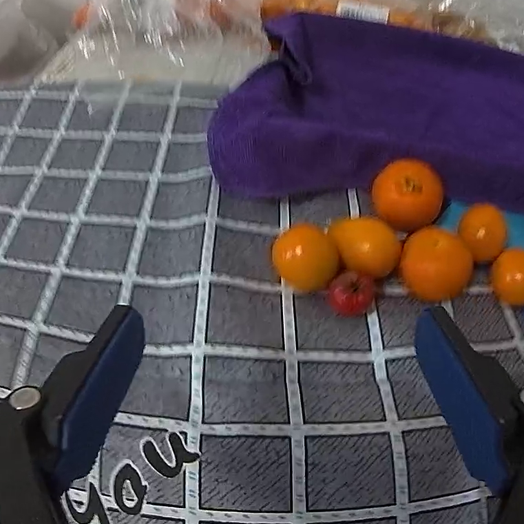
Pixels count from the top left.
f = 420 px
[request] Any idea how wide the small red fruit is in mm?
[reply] 22 millimetres
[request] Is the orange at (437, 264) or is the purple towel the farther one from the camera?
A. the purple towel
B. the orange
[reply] A.
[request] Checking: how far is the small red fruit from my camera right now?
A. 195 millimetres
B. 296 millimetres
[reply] A.
